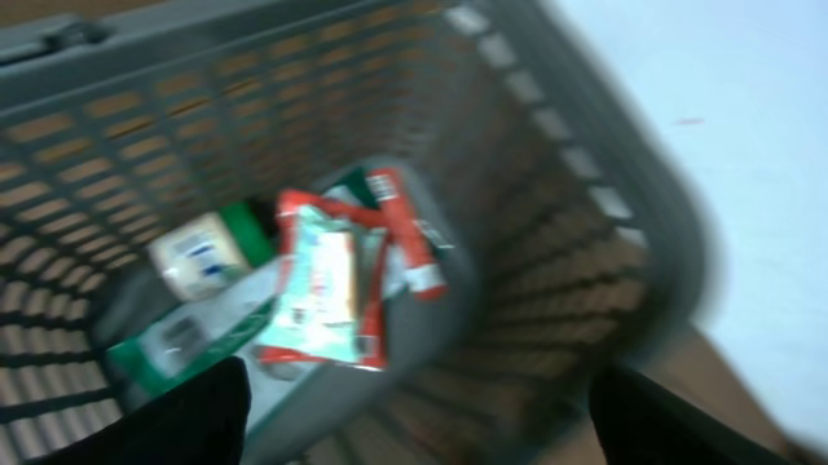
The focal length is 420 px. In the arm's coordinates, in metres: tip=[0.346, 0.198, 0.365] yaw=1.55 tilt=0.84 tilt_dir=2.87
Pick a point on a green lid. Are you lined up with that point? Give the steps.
Green lid: pixel (246, 233)
Spot straight below the gripper: (322, 384)
Offset right in the image ≈ -0.080 m
Offset up in the image ≈ 0.125 m
Image right, in the arm's axes = (cos(yaw), sin(yaw)) = (cos(1.55), sin(1.55)) = (0.021, 1.000)
Image up, in the arm's axes = (-sin(yaw), cos(yaw)) = (-1.000, 0.021)
Move = offset right × image right + offset up × image up = -0.080 × (0.021, 1.000) + 0.125 × (-1.000, 0.021) = (-0.127, -0.077) m
Target = tip + move = (0.346, 0.198) + (-0.127, -0.077) = (0.219, 0.121) m
Distance to move = √((-0.127)² + (-0.077)²) = 0.149 m
Lined up (within 0.02 m)? 0.149 ≥ 0.02, so no
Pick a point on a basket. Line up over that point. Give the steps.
Basket: pixel (556, 155)
Spot straight below the gripper: (322, 384)
Offset right in the image ≈ 0.148 m
Offset up in the image ≈ 0.164 m
Image right, in the arm's axes = (cos(yaw), sin(yaw)) = (cos(1.55), sin(1.55)) = (0.021, 1.000)
Image up, in the arm's axes = (-sin(yaw), cos(yaw)) = (-1.000, 0.021)
Move = offset right × image right + offset up × image up = 0.148 × (0.021, 1.000) + 0.164 × (-1.000, 0.021) = (-0.161, 0.151) m
Target = tip + move = (0.346, 0.198) + (-0.161, 0.151) = (0.185, 0.349) m
Distance to move = √((-0.161)² + 0.151²) = 0.221 m
Lined up before moving (within 0.02 m)? 0.221 ≥ 0.02, so no
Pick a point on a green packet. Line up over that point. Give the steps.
Green packet: pixel (170, 341)
Spot straight below the gripper: (322, 384)
Offset right in the image ≈ -0.139 m
Offset up in the image ≈ 0.035 m
Image right, in the arm's axes = (cos(yaw), sin(yaw)) = (cos(1.55), sin(1.55)) = (0.021, 1.000)
Image up, in the arm's axes = (-sin(yaw), cos(yaw)) = (-1.000, 0.021)
Move = offset right × image right + offset up × image up = -0.139 × (0.021, 1.000) + 0.035 × (-1.000, 0.021) = (-0.038, -0.138) m
Target = tip + move = (0.346, 0.198) + (-0.038, -0.138) = (0.308, 0.060) m
Distance to move = √((-0.038)² + (-0.138)²) = 0.143 m
Lined up before moving (within 0.02 m)? 0.143 ≥ 0.02, so no
